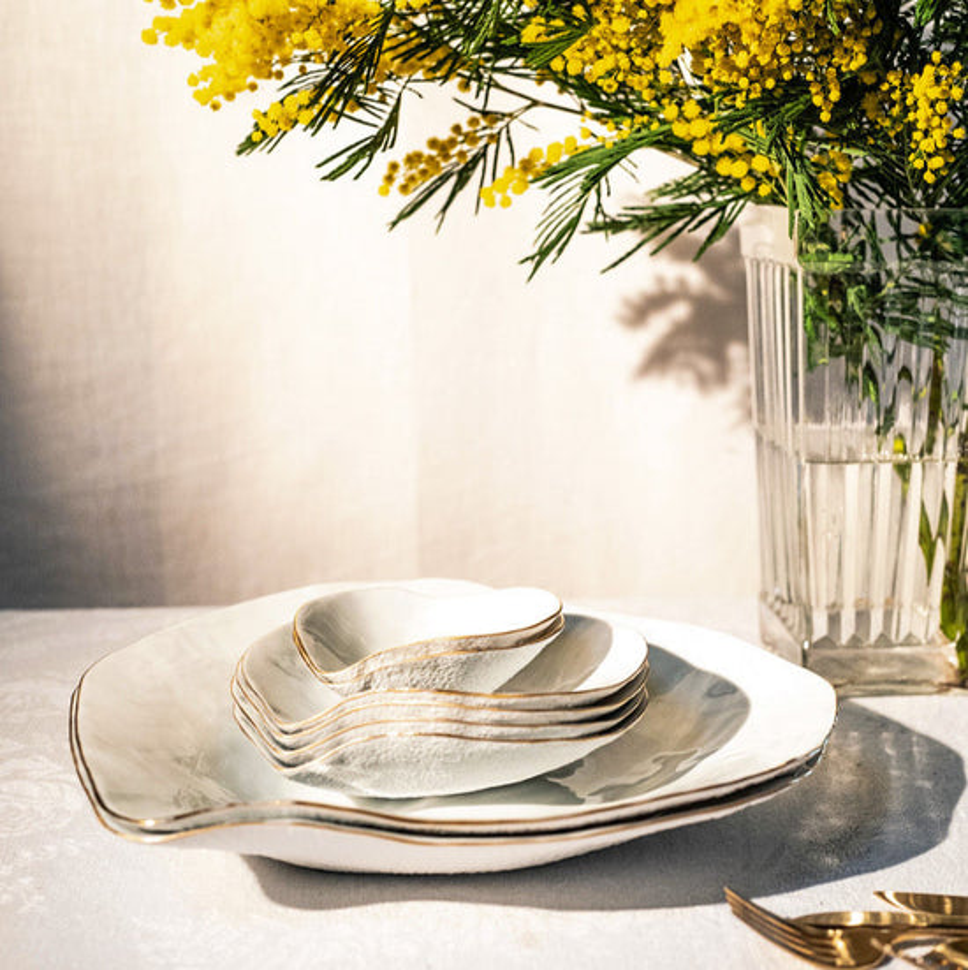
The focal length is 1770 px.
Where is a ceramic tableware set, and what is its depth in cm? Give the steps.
Pixel: (435, 727)
Opposite edges: (71, 733), (831, 722)
Span in the image = √((831 - 71)² + (733 - 722)²) = 760 px
Real span ≈ 30.1 cm
Depth = focal length · real span / span in the image = 1770 · 30.1 / 760 = 70.1 cm
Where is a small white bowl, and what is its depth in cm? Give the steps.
Pixel: (423, 708)
Opposite edges: (247, 712), (641, 690)
Span in the image = √((641 - 247)² + (712 - 690)²) = 395 px
Real span ≈ 15.0 cm
Depth = focal length · real span / span in the image = 1770 · 15.0 / 395 = 67.2 cm
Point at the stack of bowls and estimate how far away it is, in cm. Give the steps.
Pixel: (437, 689)
Opposite edges: (236, 699), (645, 678)
Span in the image = √((645 - 236)² + (699 - 678)²) = 410 px
Real span ≈ 16.1 cm
Depth = focal length · real span / span in the image = 1770 · 16.1 / 410 = 69.5 cm
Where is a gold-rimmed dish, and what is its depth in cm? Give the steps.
Pixel: (609, 787)
Opposite edges: (76, 756), (821, 750)
Span in the image = √((821 - 76)² + (756 - 750)²) = 745 px
Real span ≈ 30.1 cm
Depth = focal length · real span / span in the image = 1770 · 30.1 / 745 = 71.5 cm
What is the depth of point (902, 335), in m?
0.83
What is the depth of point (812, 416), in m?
0.86
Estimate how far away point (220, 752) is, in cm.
73.6
